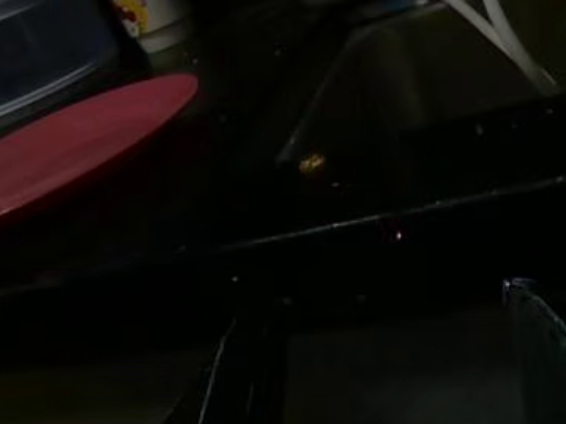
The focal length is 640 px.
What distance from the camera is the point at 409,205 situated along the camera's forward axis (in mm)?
228

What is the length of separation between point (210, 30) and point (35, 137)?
0.305m

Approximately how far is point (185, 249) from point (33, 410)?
195 millimetres

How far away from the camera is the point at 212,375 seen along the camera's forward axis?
0.085 metres

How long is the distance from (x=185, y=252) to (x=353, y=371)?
0.338 feet

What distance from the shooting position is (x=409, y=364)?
0.295 meters

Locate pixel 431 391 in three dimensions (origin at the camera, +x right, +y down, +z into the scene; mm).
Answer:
(71, 86, 301)

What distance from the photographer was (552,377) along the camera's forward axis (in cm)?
8.5

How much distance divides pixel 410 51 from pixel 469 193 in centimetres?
42.5

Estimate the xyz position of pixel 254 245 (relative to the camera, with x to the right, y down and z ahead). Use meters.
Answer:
(-0.011, 0.012, 0.252)

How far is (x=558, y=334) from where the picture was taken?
83 mm

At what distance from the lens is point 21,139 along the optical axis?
1.694 feet

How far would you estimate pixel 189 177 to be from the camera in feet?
1.126

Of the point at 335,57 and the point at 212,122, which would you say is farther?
the point at 335,57

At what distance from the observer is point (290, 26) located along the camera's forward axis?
621 mm

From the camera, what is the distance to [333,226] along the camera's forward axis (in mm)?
238

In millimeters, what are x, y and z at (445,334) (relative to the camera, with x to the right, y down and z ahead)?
(72, 54, 279)

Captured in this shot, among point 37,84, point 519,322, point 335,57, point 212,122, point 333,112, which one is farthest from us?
point 37,84

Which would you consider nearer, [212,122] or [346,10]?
[212,122]

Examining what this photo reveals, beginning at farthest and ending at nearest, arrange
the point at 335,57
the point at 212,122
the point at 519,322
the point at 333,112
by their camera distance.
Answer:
the point at 335,57 > the point at 333,112 > the point at 212,122 > the point at 519,322

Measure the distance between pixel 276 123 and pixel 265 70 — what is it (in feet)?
0.318

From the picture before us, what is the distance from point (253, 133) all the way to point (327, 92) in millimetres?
133
